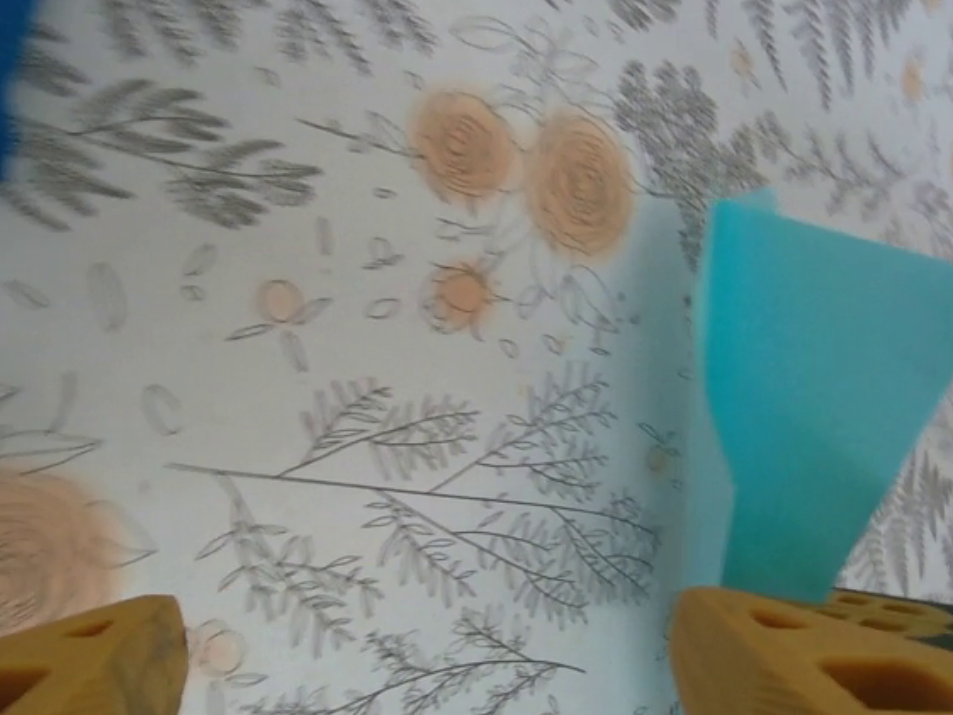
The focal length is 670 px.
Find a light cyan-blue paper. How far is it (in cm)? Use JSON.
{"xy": [831, 333], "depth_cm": 18.9}
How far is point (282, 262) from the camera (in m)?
0.148
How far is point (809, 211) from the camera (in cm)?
25.6
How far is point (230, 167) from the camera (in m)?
0.141
